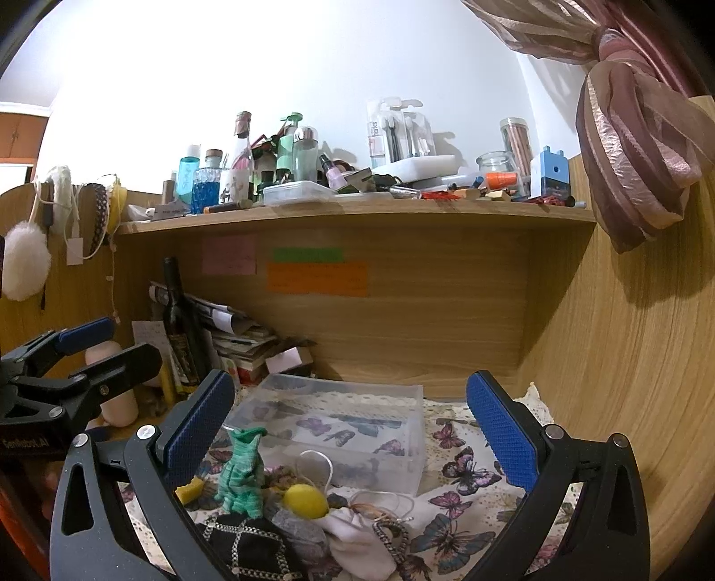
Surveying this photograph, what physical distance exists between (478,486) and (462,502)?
35mm

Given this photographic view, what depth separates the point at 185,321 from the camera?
410mm

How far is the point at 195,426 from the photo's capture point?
7.3 centimetres

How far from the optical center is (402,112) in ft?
1.33

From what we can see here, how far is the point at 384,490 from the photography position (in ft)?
0.92

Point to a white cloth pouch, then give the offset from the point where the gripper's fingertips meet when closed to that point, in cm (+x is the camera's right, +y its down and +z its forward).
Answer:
(362, 532), offset (1.0, 18.2, 5.8)

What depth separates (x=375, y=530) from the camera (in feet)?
0.64

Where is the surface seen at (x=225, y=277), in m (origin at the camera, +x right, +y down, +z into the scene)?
(-0.279, -0.043, 0.574)

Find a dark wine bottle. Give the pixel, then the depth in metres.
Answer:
[178, 322], 0.404 metres

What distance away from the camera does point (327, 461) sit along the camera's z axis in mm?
282

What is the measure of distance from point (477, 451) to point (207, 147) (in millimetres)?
830

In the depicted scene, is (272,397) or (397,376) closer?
(272,397)

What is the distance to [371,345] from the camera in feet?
1.76

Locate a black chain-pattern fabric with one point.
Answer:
[250,549]

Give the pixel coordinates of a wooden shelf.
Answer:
[357,219]

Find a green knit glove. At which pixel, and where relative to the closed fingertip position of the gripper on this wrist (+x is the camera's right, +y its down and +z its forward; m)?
(241, 478), offset (-0.110, 0.145, 0.088)

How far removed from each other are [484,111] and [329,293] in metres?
0.50

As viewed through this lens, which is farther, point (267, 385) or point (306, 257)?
point (306, 257)

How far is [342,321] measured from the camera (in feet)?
1.77

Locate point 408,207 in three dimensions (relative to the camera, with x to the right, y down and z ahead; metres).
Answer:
(0.061, -0.094, 0.275)

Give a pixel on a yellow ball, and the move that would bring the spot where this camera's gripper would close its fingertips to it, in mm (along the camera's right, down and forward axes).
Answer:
(306, 500), offset (-47, 175, 97)

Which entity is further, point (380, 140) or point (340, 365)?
point (340, 365)

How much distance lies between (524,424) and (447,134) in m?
0.54
